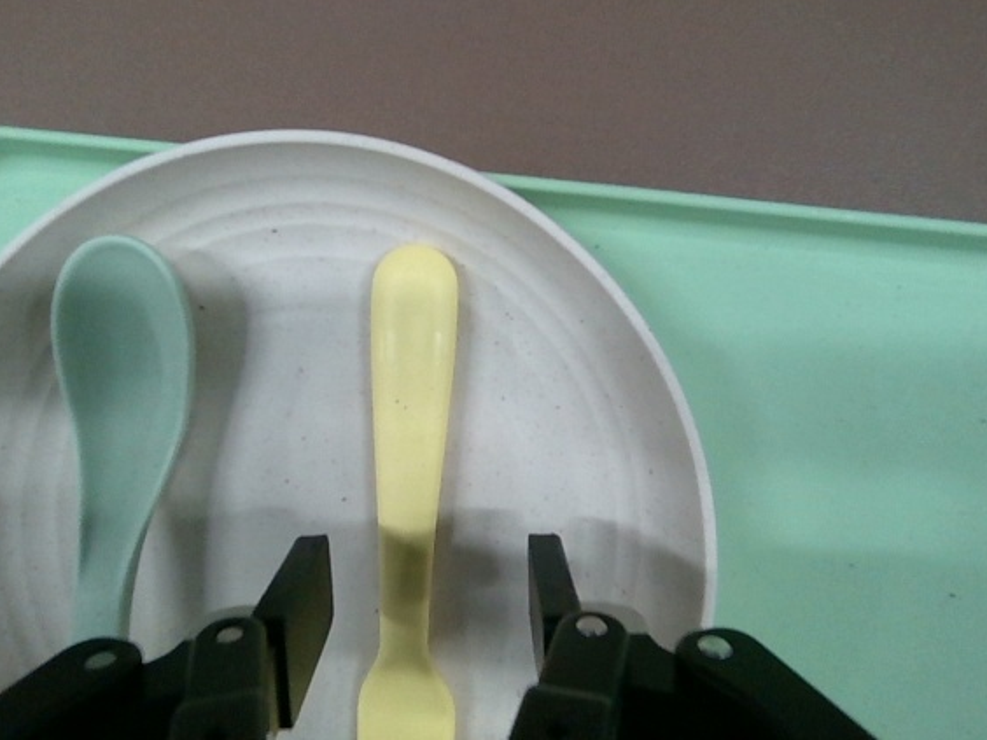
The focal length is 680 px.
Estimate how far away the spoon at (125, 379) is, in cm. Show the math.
Real size ≈ 7.8 cm
Edges: (115, 237), (138, 557)
Size in pixels = √((138 - 115)² + (557 - 237)²) = 321 px
Distance = focal length × real size / size in pixels = 680 × 7.8 / 321 = 16.5 cm
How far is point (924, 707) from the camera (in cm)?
17.5
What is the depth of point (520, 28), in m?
0.187
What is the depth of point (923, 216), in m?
0.181
